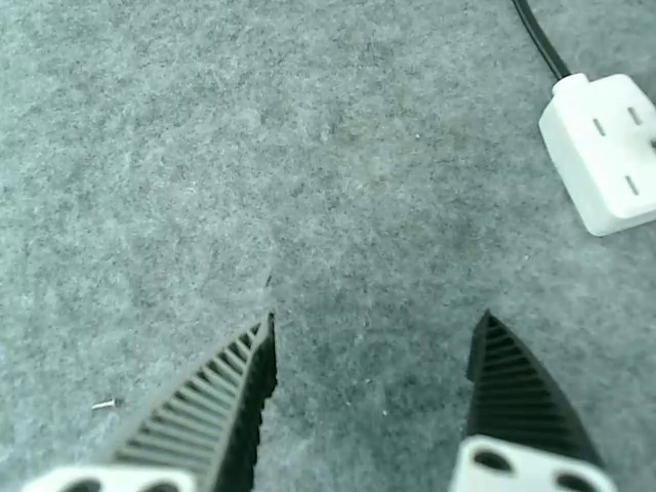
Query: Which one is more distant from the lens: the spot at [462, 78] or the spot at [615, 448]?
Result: The spot at [462, 78]
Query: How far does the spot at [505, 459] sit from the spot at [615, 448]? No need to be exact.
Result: 0.10m
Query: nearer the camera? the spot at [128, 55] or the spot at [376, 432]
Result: The spot at [376, 432]
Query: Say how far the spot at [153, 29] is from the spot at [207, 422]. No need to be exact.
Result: 0.18m
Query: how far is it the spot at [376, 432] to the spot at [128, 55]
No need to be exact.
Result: 0.18m
